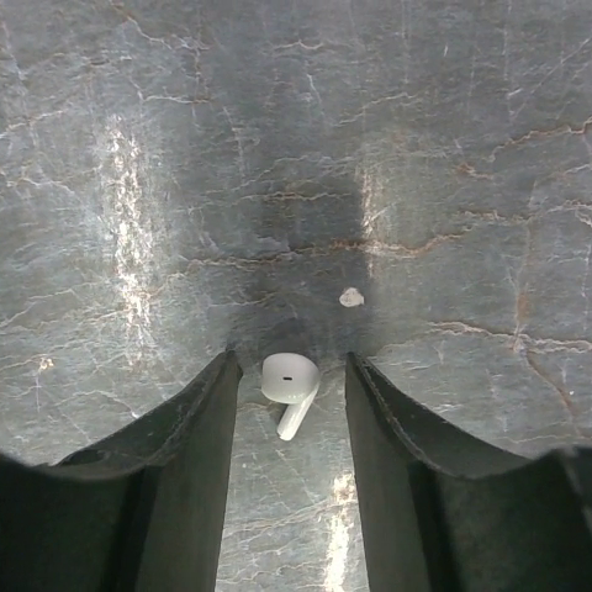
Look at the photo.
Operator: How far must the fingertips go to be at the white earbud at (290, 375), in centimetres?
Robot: 0.4
